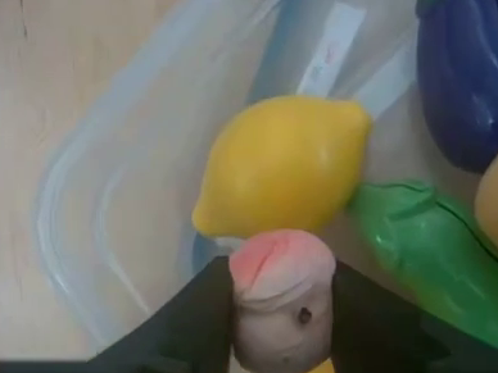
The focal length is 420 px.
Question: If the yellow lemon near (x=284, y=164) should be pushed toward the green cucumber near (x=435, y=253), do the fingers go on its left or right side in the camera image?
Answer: left

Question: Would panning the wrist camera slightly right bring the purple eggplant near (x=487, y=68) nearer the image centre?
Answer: yes

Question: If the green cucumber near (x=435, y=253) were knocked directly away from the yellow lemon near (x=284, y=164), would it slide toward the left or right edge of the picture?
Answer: right

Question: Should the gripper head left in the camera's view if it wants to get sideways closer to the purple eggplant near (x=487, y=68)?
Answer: no

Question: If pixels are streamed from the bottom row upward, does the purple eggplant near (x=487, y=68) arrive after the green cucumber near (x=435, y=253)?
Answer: yes

